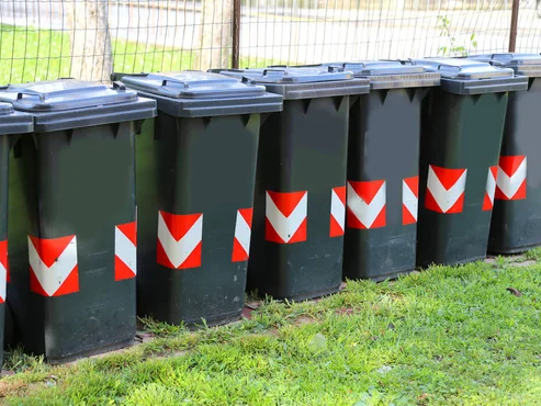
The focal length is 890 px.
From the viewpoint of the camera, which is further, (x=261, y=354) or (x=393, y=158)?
(x=393, y=158)

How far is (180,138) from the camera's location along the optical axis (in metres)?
4.50

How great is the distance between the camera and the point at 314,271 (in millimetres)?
5280

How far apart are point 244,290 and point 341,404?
4.09ft

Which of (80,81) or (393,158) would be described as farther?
(393,158)

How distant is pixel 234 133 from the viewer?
4.67 metres

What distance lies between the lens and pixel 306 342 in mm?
4505

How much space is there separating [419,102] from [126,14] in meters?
2.60

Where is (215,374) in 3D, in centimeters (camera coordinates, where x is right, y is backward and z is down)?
(-25, -411, 79)

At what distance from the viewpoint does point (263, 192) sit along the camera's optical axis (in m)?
5.14

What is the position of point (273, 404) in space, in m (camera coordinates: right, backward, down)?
(0.01, -3.84, 0.87)

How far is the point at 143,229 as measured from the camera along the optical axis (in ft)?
15.6

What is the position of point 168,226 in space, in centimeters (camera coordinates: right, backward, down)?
(-53, -461, 12)

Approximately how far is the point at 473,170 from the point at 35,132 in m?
3.16

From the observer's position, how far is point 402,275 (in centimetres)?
577

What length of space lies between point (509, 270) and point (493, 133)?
92cm

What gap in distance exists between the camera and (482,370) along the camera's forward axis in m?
4.30

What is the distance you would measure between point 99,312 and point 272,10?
3371mm

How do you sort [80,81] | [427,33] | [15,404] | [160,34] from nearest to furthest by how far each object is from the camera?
[15,404] < [80,81] < [160,34] < [427,33]

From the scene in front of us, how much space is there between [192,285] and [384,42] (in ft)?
12.2

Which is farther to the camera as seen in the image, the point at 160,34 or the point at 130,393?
the point at 160,34

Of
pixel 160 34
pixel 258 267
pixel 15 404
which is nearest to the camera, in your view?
pixel 15 404

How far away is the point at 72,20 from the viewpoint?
7342mm
